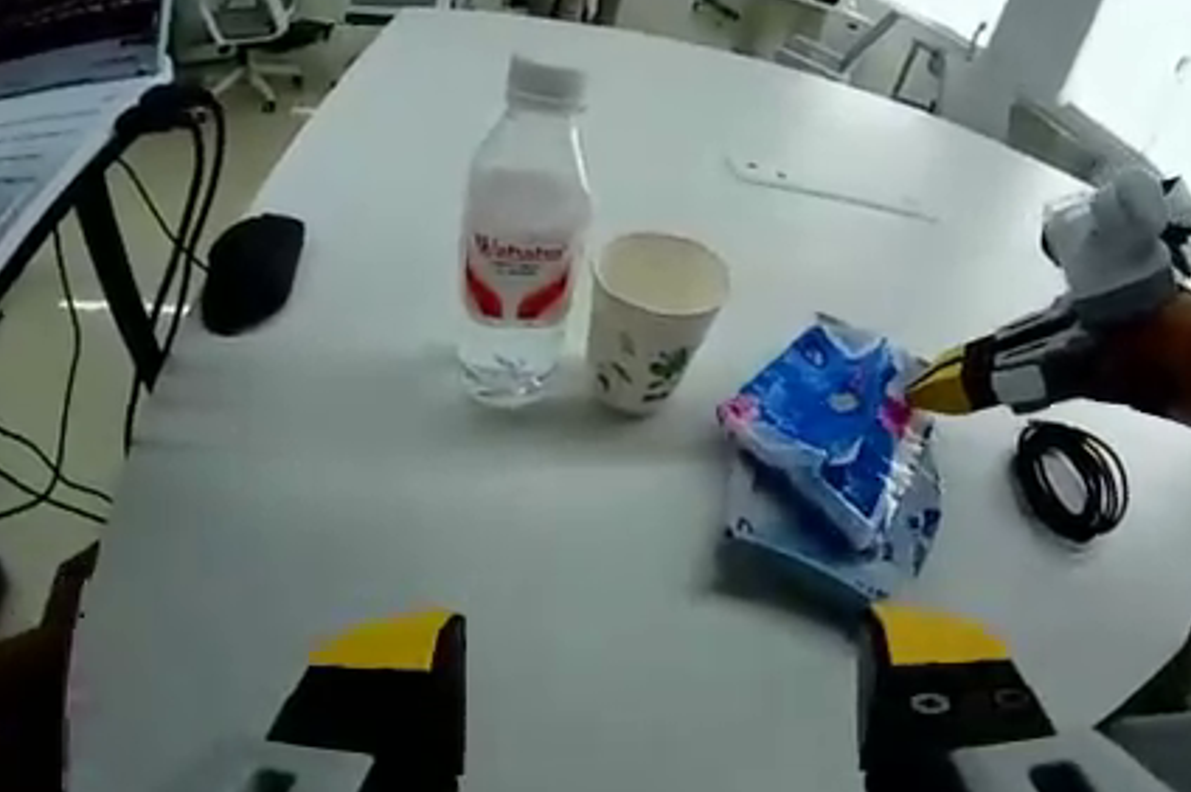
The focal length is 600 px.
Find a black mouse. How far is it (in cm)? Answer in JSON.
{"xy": [251, 271], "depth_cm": 29.0}
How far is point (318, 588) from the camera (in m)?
0.209
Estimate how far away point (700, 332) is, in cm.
28.9
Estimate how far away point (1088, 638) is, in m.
0.278
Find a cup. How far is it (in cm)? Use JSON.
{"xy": [653, 321], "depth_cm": 26.9}
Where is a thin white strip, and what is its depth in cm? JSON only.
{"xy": [830, 189], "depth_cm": 64.7}
